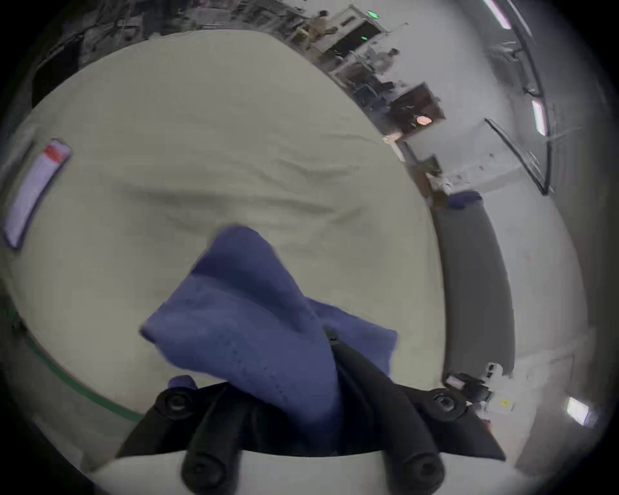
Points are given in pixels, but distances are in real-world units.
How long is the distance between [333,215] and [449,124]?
26.324 ft

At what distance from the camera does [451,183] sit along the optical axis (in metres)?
3.96

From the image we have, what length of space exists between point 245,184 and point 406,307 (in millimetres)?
587

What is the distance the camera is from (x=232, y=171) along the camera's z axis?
27.3 cm

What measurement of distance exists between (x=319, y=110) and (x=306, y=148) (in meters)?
0.31

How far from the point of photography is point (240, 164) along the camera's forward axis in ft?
0.95

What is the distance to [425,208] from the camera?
1.28 metres

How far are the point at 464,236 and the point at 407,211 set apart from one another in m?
0.76

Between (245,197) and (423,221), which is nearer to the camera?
(245,197)

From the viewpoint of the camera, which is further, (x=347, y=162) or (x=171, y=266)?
(x=347, y=162)

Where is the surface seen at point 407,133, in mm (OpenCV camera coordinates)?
(3875, -4557, 5704)

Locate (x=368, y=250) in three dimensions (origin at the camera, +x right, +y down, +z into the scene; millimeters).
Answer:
(157, 7, 471)

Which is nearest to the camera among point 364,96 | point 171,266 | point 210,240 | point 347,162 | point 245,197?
point 171,266

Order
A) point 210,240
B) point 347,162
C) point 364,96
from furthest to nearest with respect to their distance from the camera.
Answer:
point 364,96 > point 347,162 > point 210,240

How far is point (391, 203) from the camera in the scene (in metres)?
0.71

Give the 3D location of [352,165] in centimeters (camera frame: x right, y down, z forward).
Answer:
(14.2, -27.5, 56.4)

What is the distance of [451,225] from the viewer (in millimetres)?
1220

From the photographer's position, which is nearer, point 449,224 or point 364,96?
point 449,224

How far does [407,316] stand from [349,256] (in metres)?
0.34

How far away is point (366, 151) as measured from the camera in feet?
2.38

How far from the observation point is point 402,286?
1.816 ft

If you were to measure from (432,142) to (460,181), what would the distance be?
2.02 meters

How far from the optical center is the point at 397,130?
5572mm
